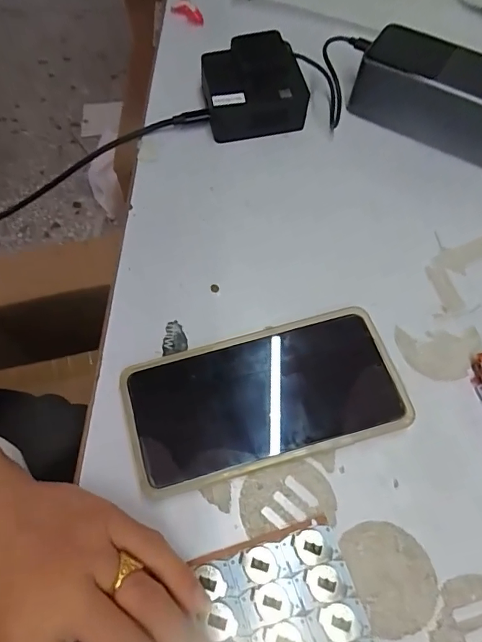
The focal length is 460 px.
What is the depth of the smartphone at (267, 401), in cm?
28.3
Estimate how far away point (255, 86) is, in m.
0.35
